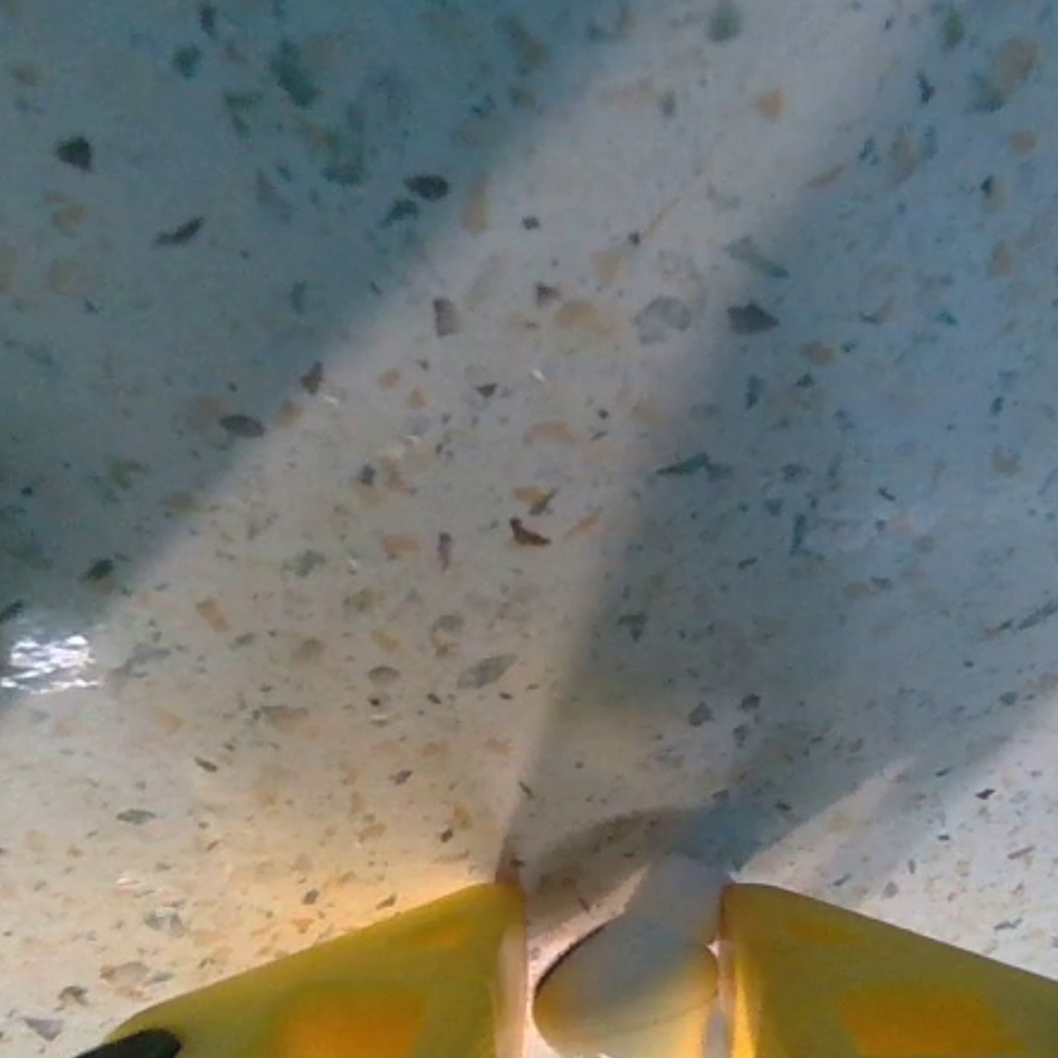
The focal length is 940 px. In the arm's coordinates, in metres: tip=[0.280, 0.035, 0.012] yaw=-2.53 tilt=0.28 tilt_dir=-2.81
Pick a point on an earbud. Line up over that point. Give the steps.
Earbud: pixel (623, 1004)
Where the gripper would land: (623, 932)
Gap right in the image ≈ -0.002 m
Gap up in the image ≈ 0.002 m
Image right, in the arm's axes = (cos(yaw), sin(yaw)) = (cos(-2.53), sin(-2.53)) = (-0.819, -0.574)
Image up, in the arm's axes = (-sin(yaw), cos(yaw)) = (0.574, -0.819)
Move = gap right * image right + gap up * image up = -0.002 * (-0.819, -0.574) + 0.002 * (0.574, -0.819) = (0.003, 0.000) m
Goal = tip + move = (0.280, 0.035) + (0.003, 0.000) = (0.283, 0.035) m
Length of the move = sqrt(0.003^2 + 0.000^2) = 0.003 m
Lined up to begin with (within 0.02 m)? 0.003 < 0.02, so yes
